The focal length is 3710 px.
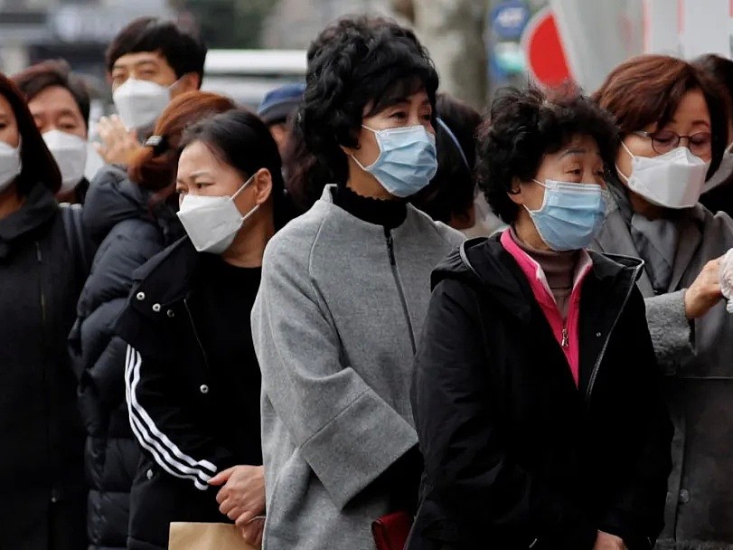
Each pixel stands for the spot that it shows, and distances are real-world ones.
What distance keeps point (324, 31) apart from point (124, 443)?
177 cm

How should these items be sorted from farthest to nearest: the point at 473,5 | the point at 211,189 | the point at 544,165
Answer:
the point at 473,5, the point at 211,189, the point at 544,165

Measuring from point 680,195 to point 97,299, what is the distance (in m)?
2.18

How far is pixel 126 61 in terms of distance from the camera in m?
13.6

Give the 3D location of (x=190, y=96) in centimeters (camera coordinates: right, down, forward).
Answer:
(-50, -51, 1060)

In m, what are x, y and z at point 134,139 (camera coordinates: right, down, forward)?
(-0.81, -0.47, 12.98)

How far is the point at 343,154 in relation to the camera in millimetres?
8953

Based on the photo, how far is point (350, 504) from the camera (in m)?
8.42

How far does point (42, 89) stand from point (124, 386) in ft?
11.7

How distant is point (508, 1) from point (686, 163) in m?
26.2

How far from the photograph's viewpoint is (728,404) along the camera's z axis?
8.75 meters

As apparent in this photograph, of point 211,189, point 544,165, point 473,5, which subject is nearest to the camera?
point 544,165

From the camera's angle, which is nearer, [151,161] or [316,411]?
[316,411]

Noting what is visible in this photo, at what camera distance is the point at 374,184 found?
8.90 m

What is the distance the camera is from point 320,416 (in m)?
8.36

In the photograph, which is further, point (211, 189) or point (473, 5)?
point (473, 5)

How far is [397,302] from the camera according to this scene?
28.5ft

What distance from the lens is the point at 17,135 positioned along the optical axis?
11373mm

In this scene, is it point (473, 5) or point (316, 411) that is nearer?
point (316, 411)

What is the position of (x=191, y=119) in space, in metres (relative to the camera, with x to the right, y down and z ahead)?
(-0.49, -0.43, 10.32)

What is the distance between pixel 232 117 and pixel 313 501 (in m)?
1.66

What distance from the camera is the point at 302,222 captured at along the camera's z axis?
8.80m

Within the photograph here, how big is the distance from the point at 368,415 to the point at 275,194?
1.80 m
